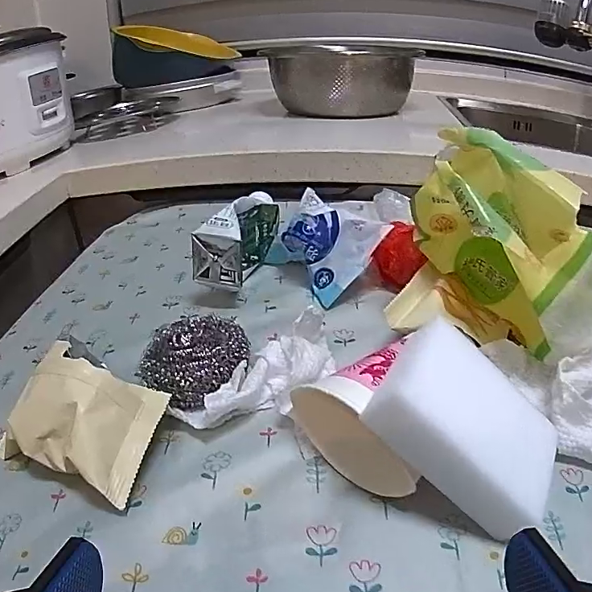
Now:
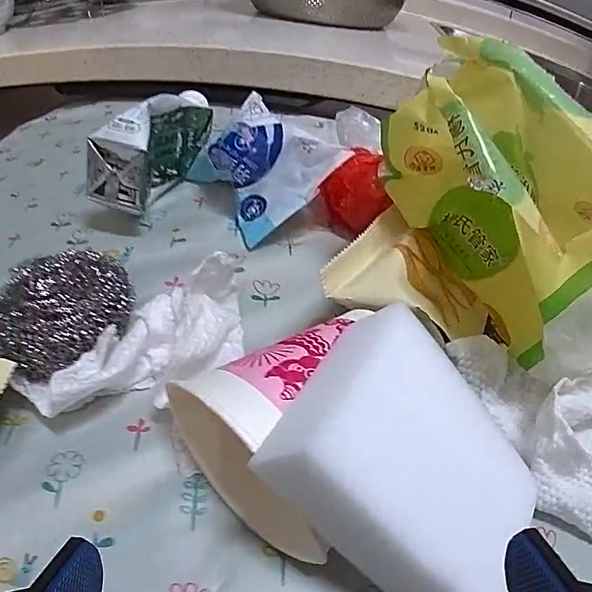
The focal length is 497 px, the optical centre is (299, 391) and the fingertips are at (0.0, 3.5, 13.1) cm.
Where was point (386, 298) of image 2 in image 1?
[432, 320]
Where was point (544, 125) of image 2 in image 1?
[516, 183]
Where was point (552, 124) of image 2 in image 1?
[520, 180]
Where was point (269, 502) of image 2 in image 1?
[371, 458]
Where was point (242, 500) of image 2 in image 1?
[351, 466]
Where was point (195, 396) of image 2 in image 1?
[317, 390]
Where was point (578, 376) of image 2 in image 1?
[577, 354]
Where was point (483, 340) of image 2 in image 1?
[505, 343]
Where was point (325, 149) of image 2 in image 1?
[371, 226]
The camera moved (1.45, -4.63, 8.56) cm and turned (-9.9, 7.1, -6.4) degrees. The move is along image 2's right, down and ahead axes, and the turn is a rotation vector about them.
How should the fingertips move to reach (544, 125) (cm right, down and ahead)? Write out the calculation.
Match in image 1: (516, 183)
Lens distortion: large, but it has little effect on this depth
With the camera's turn undone = (516, 183) rotated by (9.9, -7.1, 6.4) degrees = (488, 111)
Disparity in x = 488 - 544 = -56 px
Pixels from centre = 488 - 299 = 189 px
Depth = (focal length × move right - pixels from centre × move ahead) / disparity = (497 × 1.45 - 189 × 8.56) / (-56) = (720.65 - 1617.84) / (-56) = -897.19 / (-56) = 16.0 cm
Right of the camera ≈ 9.7 cm
Down from the camera ≈ -10.6 cm
Offset = (right, down, depth) - fingertips = (9.7, -10.6, 16.0) - (0.0, 3.5, 13.1) = (9.7, -14.1, 2.9) cm
Would the fingertips close on that exact spot? no
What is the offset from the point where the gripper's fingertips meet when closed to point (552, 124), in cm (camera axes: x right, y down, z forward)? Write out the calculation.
Match in image 1: (520, 180)
Lens distortion: large, but it has little effect on this depth
With the camera's turn undone = (520, 180) rotated by (9.9, -7.1, 6.4) degrees = (493, 109)
Disparity in x = 493 - 552 = -59 px
Pixels from centre = 493 - 299 = 194 px
Depth = (focal length × move right - pixels from centre × move ahead) / disparity = (497 × 1.45 - 194 × 8.56) / (-59) = (720.65 - 1660.64) / (-59) = -939.99 / (-59) = 15.9 cm
Right of the camera ≈ 10.1 cm
Down from the camera ≈ -10.7 cm
Offset = (right, down, depth) - fingertips = (10.1, -10.7, 15.9) - (0.0, 3.5, 13.1) = (10.1, -14.2, 2.8) cm
Would the fingertips close on that exact spot? no
